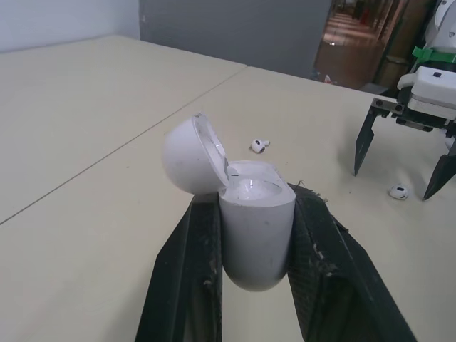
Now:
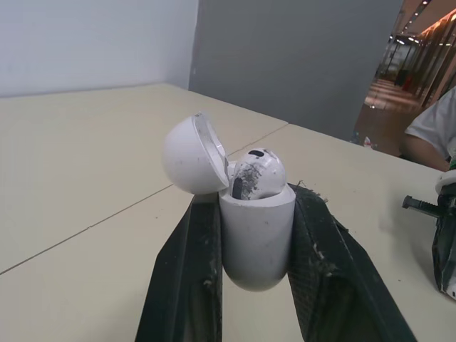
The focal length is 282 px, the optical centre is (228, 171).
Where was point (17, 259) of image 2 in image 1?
out of view
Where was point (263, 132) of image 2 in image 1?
[222, 78]
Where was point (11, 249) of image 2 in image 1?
out of view
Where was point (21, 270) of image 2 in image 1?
out of view
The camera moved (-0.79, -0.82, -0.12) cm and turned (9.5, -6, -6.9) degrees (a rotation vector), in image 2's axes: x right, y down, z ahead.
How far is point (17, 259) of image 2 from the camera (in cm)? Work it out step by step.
Match in image 1: out of view, so can't triangulate
Depth: about 20.7 cm
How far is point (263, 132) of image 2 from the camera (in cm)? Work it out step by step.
Match in image 1: (222, 78)
Lens distortion: small
With the camera's turn undone = (222, 78) rotated by (-9.5, 6, 6.9) degrees = (259, 129)
Parallax in x = 259 - 263 = -4 px, too small to triangulate
Depth: about 59.4 cm
